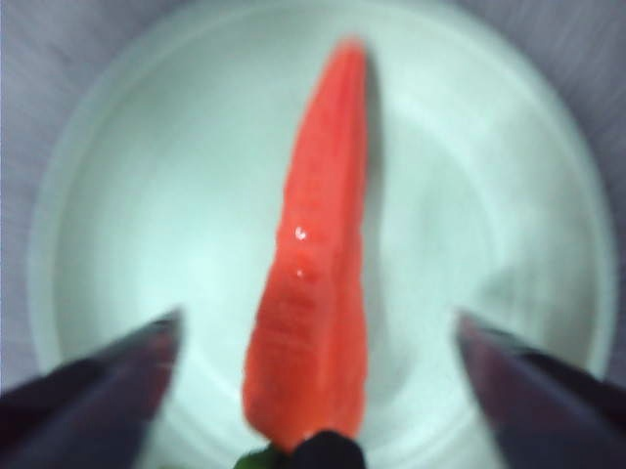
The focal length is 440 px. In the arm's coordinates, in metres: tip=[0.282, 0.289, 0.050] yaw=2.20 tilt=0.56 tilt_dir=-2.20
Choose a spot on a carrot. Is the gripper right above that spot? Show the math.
Carrot: pixel (313, 275)
Spot straight below the gripper: (320, 318)
Offset right in the image ≈ -0.002 m
Offset up in the image ≈ 0.013 m
Image right, in the arm's axes = (cos(yaw), sin(yaw)) = (cos(2.20), sin(2.20)) = (-0.589, 0.808)
Image up, in the arm's axes = (-sin(yaw), cos(yaw)) = (-0.808, -0.589)
Move = offset right · image right + offset up · image up = -0.002 · (-0.589, 0.808) + 0.013 · (-0.808, -0.589) = (-0.009, -0.009) m
Goal = tip + move = (0.282, 0.289) + (-0.009, -0.009) = (0.273, 0.280) m
Length of the move = √((-0.009)² + (-0.009)²) = 0.013 m
Lined up (within 0.02 m)? 0.013 < 0.02, so yes
